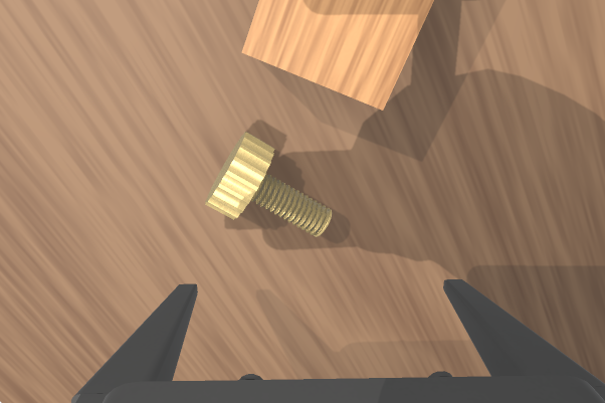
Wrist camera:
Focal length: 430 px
The side-to-side move that centers the gripper on the bolt at column 268, row 192 is 1.7 centimeters to the left.
The side-to-side move that centers the gripper on the surface at column 27, row 286 is 11.7 centimeters to the left.
The side-to-side move that centers the gripper on the block at column 343, row 27 is 0.3 centimeters to the right.
The side-to-side move that centers the gripper on the surface at column 462, row 78 is 5.3 centimeters to the right.
